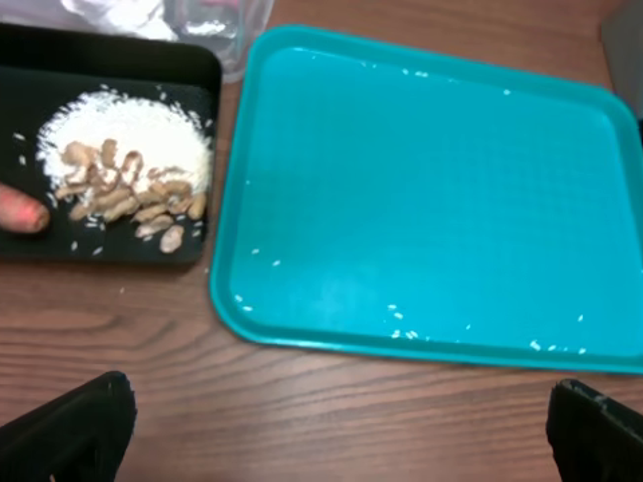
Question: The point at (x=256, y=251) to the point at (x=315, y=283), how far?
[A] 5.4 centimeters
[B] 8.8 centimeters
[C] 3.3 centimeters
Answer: A

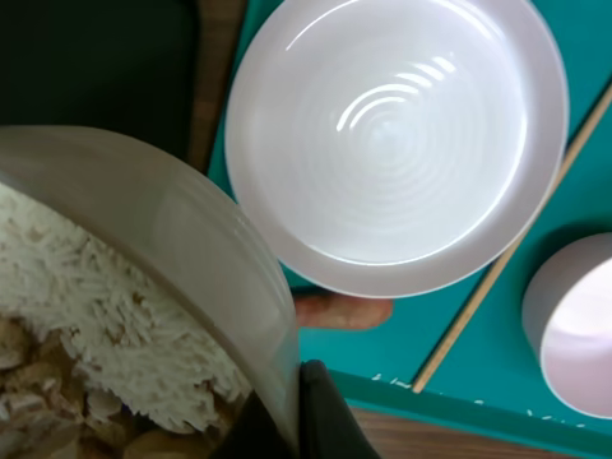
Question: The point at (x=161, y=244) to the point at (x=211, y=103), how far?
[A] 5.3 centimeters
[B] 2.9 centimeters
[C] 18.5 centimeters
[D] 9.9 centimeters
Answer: C

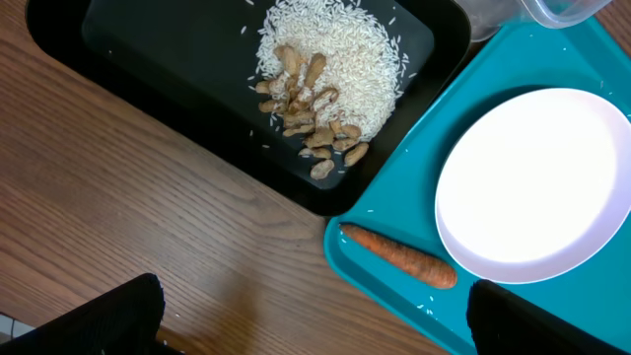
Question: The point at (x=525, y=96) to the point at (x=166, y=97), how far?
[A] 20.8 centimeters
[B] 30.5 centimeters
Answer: B

